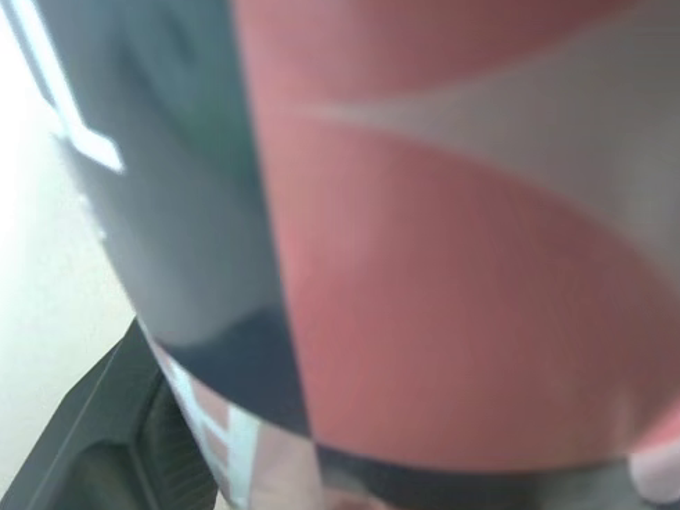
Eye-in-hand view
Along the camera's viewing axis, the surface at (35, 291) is 12.2 cm out.
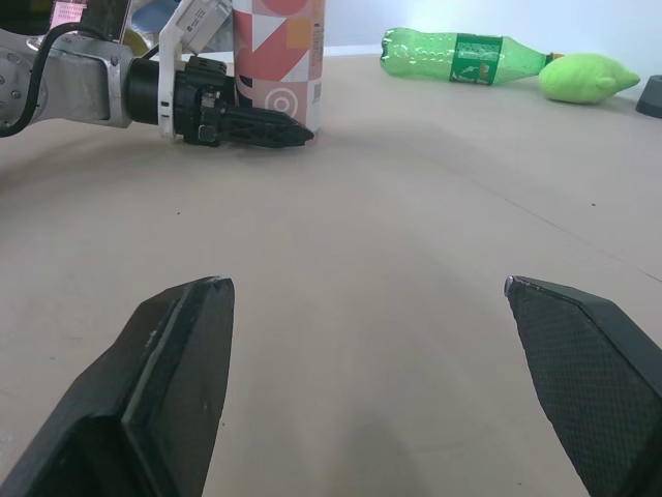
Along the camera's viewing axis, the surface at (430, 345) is 15.5 cm out.
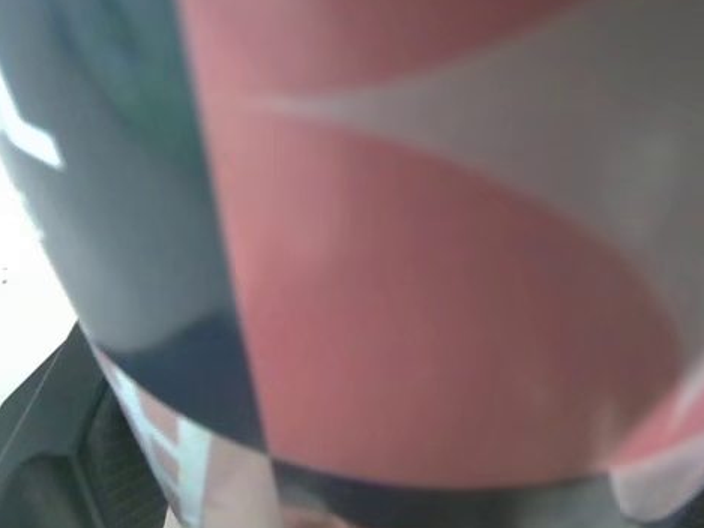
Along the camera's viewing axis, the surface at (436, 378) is 4.9 cm out.
